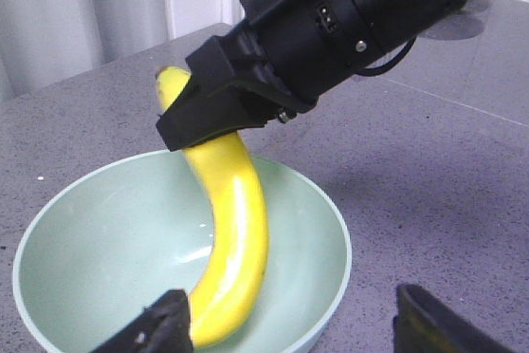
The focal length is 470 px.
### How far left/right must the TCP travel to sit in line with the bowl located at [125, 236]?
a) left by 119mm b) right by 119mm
a

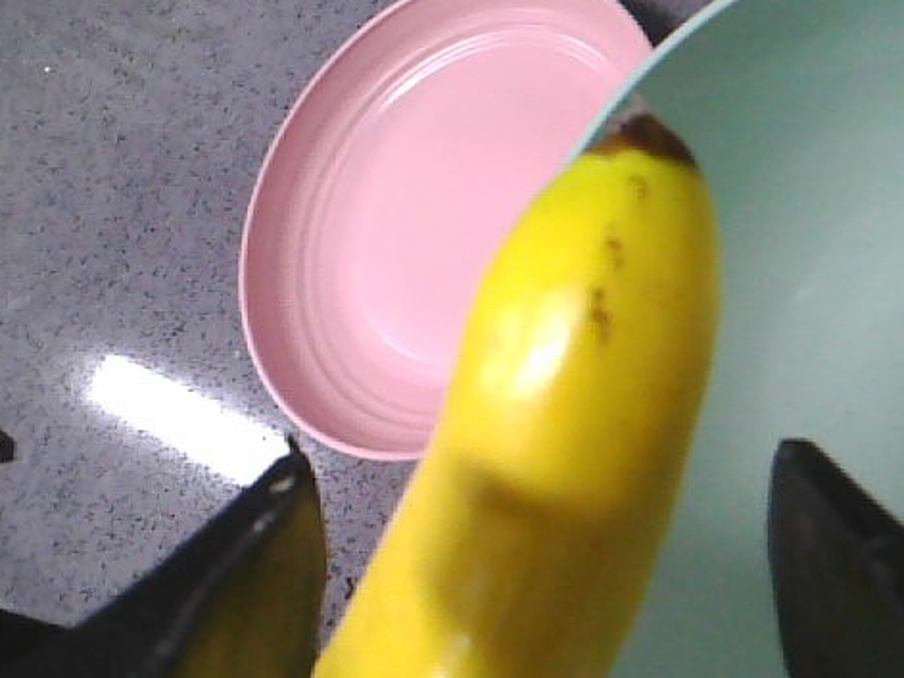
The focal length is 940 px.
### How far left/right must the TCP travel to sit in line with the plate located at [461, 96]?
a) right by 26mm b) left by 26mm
b

